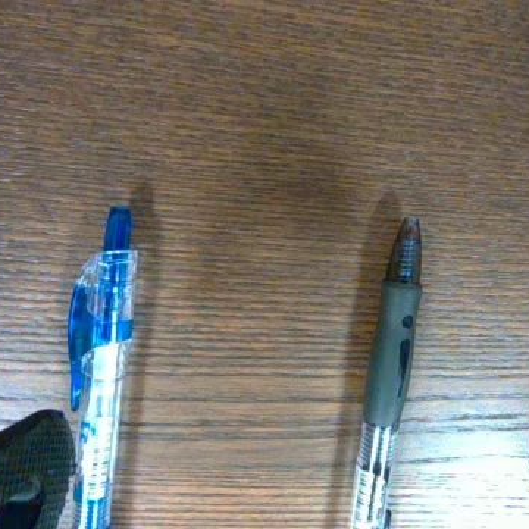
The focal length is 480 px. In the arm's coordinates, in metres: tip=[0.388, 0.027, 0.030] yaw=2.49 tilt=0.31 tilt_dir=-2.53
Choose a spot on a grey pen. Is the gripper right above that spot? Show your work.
Grey pen: at (393, 344)
Where the gripper would land: (294, 362)
Error right in the picture ≈ 0.025 m
Error up in the picture ≈ 0.008 m
Picture right, in the arm's axes = (cos(yaw), sin(yaw)) = (cos(2.49), sin(2.49)) = (-0.795, 0.606)
Picture up, in the arm's axes = (-sin(yaw), cos(yaw)) = (-0.606, -0.795)
Move = error right * picture right + error up * picture up = 0.025 * (-0.795, 0.606) + 0.008 * (-0.606, -0.795) = (-0.025, 0.009) m
Goal = tip + move = (0.388, 0.027) + (-0.025, 0.009) = (0.363, 0.036) m
Length of the move = sqrt((-0.025)^2 + 0.009^2) = 0.027 m
Lined up (within 0.02 m)? 0.027 >= 0.02, so no
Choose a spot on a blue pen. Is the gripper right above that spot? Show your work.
Blue pen: at (102, 296)
Where the gripper would land: (294, 362)
Error right in the picture ≈ -0.047 m
Error up in the picture ≈ 0.022 m
Picture right, in the arm's axes = (cos(yaw), sin(yaw)) = (cos(2.49), sin(2.49)) = (-0.795, 0.606)
Picture up, in the arm's axes = (-sin(yaw), cos(yaw)) = (-0.606, -0.795)
Move = error right * picture right + error up * picture up = -0.047 * (-0.795, 0.606) + 0.022 * (-0.606, -0.795) = (0.024, -0.046) m
Goal = tip + move = (0.388, 0.027) + (0.024, -0.046) = (0.412, -0.019) m
Length of the move = sqrt(0.024^2 + (-0.046)^2) = 0.052 m
Lined up (within 0.02 m)? 0.052 >= 0.02, so no
